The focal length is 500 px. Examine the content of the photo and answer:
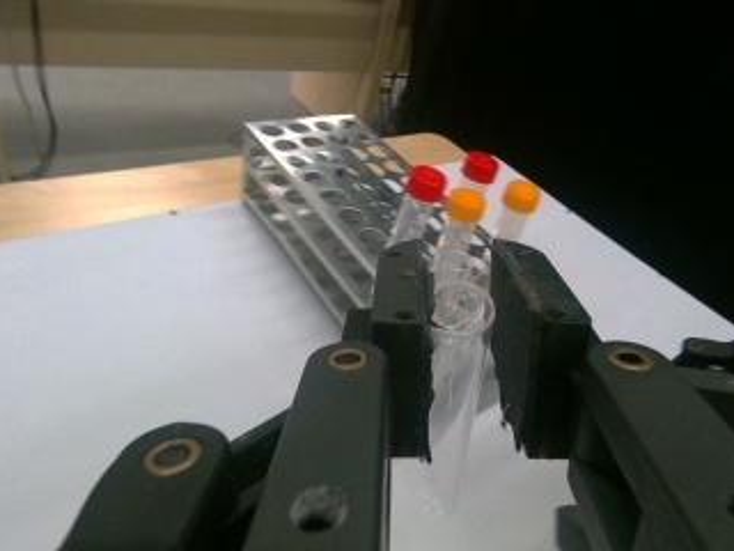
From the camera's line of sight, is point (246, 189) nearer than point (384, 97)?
Yes

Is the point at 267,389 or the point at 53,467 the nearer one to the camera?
the point at 53,467

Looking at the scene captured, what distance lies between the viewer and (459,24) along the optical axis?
1368mm

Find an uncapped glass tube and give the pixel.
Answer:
[455, 379]

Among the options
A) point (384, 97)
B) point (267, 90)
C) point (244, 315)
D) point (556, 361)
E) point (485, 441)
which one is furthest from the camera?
point (267, 90)

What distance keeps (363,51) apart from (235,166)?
1.375 metres

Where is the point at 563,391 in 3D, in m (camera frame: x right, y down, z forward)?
(0.033, 0.019, 0.081)

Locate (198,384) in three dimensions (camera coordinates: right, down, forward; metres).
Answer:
(-0.096, 0.063, 0.294)

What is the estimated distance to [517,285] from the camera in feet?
0.301

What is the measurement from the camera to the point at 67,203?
42.2 cm

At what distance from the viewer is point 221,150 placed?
192.0 centimetres

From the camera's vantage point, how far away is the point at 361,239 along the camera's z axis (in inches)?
12.37

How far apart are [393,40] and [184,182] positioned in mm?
1445

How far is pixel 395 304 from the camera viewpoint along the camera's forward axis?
0.088 m

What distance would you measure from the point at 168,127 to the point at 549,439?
2.125 meters

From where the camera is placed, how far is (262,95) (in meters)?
2.381

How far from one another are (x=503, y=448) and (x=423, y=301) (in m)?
0.242

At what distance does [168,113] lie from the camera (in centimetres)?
205.0
